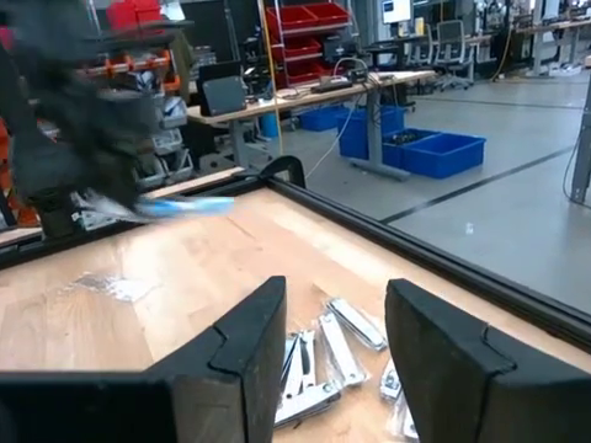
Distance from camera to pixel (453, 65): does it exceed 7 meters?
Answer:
no
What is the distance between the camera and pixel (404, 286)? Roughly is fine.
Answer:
approx. 0.1 meters
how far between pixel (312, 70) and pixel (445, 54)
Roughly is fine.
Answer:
approx. 2.1 meters
